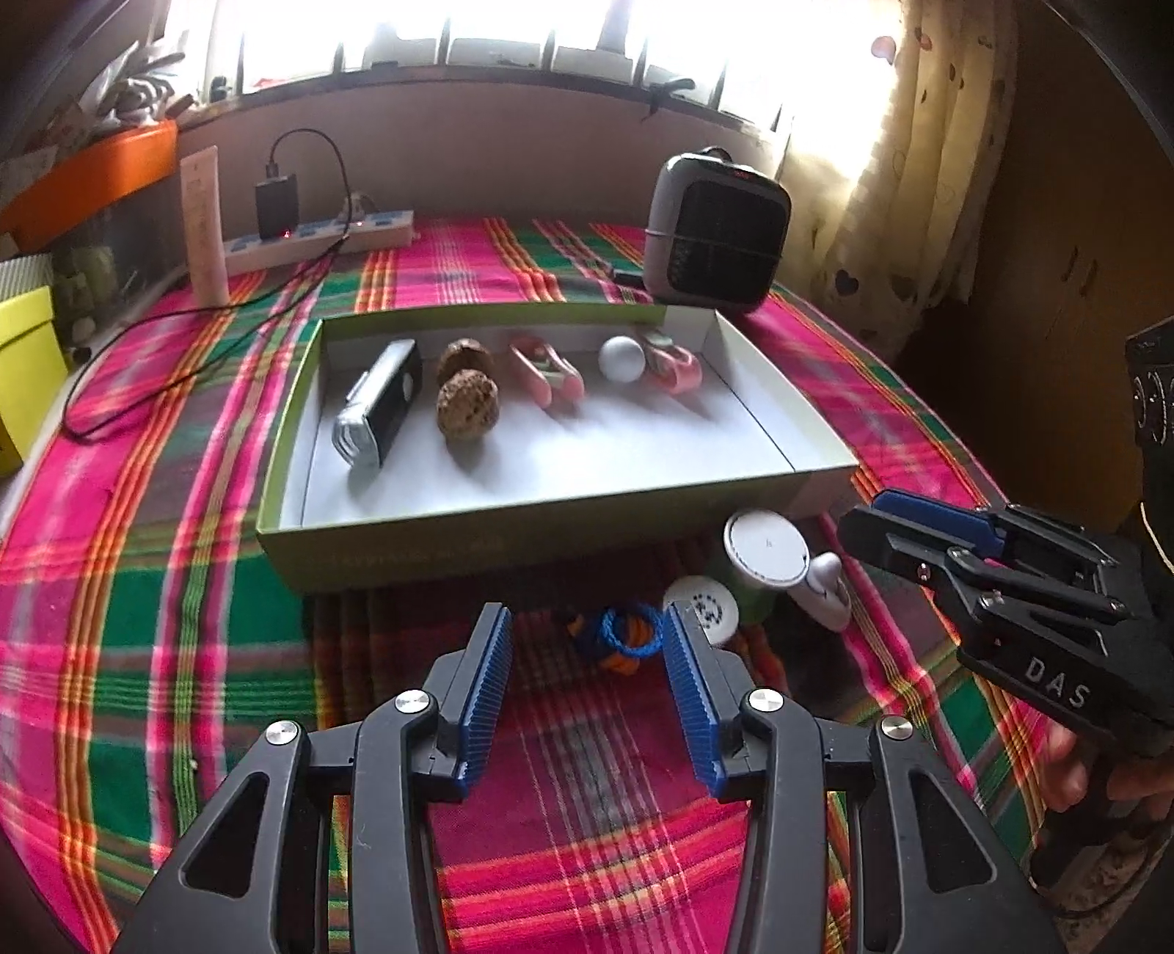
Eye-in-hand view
Which of these is closer to the viewer: the white lid at column 764, row 544 or the white ball at column 621, row 356? white lid
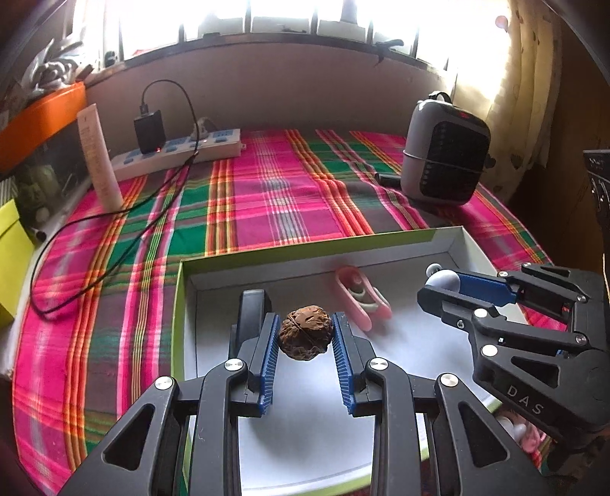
Which of these is closer to the viewer: the plaid cloth at column 295, row 186 or the pink clip at column 354, row 286? pink clip
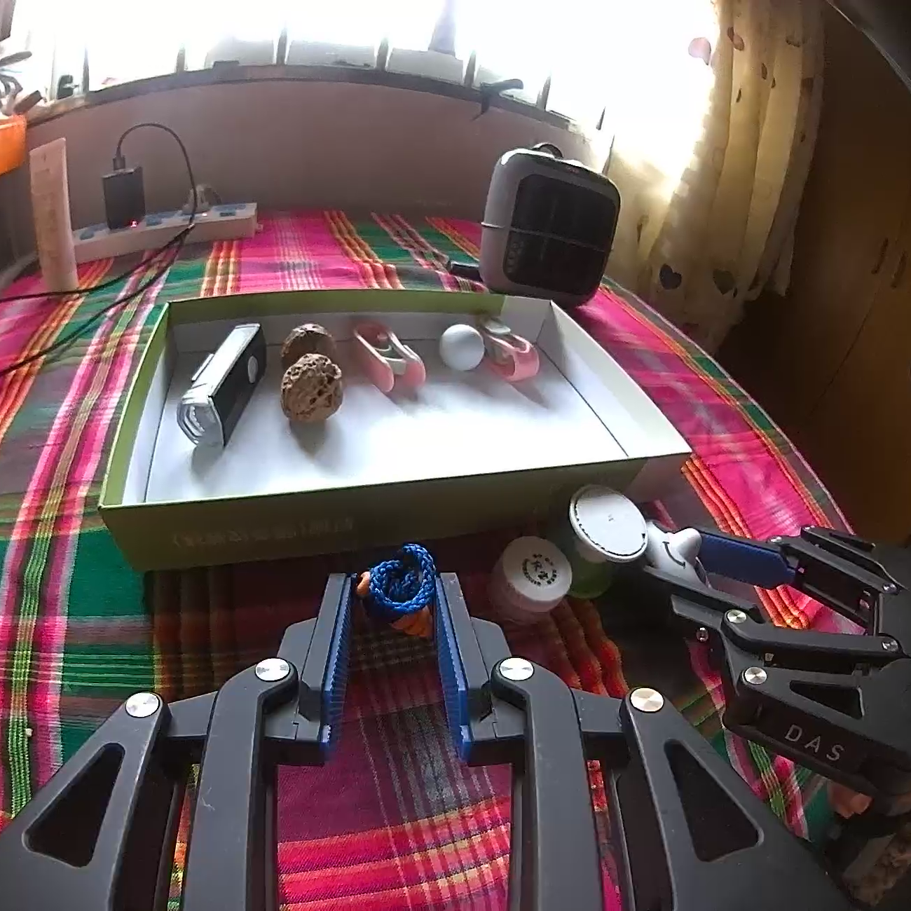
Which of these is closer to the viewer: the white lid at column 607, row 523 or the white ball at column 460, row 346? white lid
